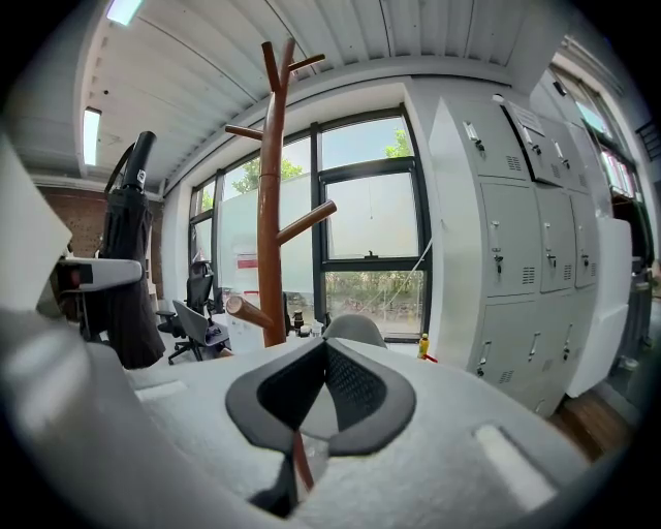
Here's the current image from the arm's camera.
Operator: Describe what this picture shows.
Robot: A fisheye view of a bright office with a wooden coat stand, large windows, office chairs, a hanging black umbrella and a wall of pale metal lockers.
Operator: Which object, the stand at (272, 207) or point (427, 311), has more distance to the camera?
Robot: point (427, 311)
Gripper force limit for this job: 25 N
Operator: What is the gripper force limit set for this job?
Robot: 25 N
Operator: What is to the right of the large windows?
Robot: A bank of pale metal lockers stands to the right of the windows.
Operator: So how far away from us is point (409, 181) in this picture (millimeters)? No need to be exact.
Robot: 1111
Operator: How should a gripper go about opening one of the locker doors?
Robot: Make sure it is unlocked, then grip the handle gently and swing the door open slowly without knocking the key.
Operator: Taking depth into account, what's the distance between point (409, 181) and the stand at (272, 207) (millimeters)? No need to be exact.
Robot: 1312
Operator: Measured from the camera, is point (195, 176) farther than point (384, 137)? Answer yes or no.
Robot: Yes.
